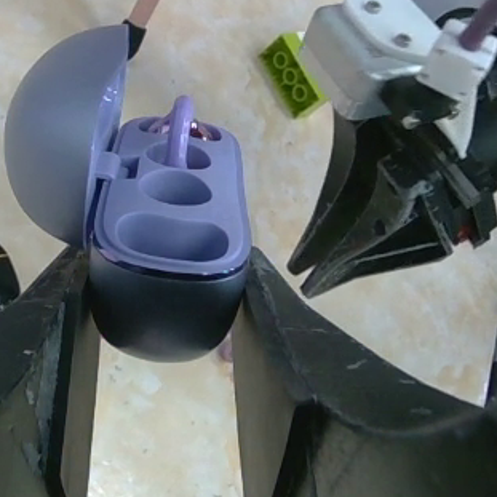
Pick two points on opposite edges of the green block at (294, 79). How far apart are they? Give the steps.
True size: about 6.4 cm
Edges: (276, 41), (309, 110)
Size in the image = sqrt((309 - 276)^2 + (110 - 41)^2) = 76 px
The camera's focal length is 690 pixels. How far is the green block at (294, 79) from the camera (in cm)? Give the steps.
Distance = focal length * true size / size in the image = 690 * 6.4 / 76 = 58.1 cm
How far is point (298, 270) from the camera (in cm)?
38.7
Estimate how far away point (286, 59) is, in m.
0.568
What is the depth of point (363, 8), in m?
0.260
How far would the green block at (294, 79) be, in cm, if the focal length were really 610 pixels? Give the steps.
Distance = focal length * true size / size in the image = 610 * 6.4 / 76 = 51.4 cm
